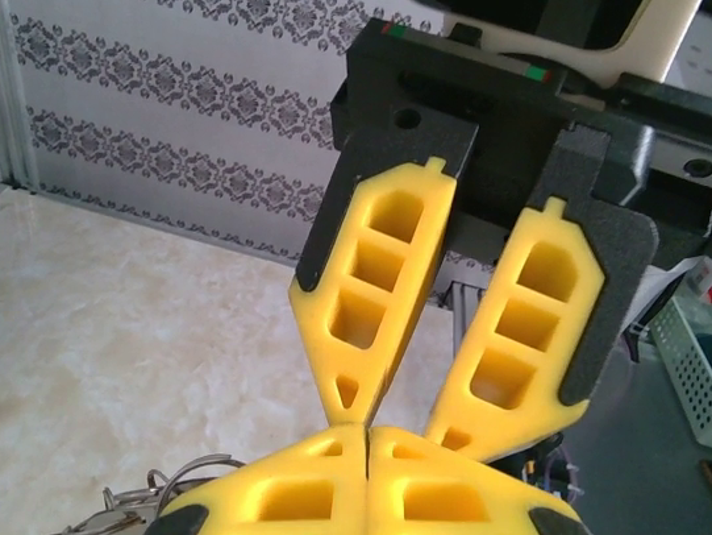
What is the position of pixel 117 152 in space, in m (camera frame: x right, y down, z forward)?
(-0.372, -0.180, 0.808)

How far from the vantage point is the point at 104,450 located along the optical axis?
0.52m

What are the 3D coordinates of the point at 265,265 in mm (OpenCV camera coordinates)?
(-137, -3, 788)

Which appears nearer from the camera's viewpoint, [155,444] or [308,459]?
[308,459]

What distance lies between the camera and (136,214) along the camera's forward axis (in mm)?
875

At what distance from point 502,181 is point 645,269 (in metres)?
0.04

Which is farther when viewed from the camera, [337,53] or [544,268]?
[337,53]

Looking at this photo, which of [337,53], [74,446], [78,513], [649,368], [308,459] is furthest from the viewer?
[649,368]

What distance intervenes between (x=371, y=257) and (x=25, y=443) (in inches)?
21.28

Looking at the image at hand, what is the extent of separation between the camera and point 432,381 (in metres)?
0.69

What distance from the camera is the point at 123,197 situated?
857 mm

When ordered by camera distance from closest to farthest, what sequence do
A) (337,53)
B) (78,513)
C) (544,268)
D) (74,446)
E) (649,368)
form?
1. (544,268)
2. (78,513)
3. (74,446)
4. (337,53)
5. (649,368)

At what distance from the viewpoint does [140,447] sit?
1.745ft

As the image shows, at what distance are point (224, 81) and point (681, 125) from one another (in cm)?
68.5

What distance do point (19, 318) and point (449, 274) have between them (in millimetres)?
604

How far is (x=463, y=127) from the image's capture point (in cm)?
11.8

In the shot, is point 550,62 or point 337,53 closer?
point 550,62

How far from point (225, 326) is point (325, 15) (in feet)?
1.36

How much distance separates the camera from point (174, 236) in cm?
79.0

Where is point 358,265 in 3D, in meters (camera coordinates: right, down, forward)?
(0.001, 0.000, 0.119)

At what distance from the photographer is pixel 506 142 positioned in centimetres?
12.4

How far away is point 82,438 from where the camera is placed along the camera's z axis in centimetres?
52.5

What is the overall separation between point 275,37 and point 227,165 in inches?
8.35
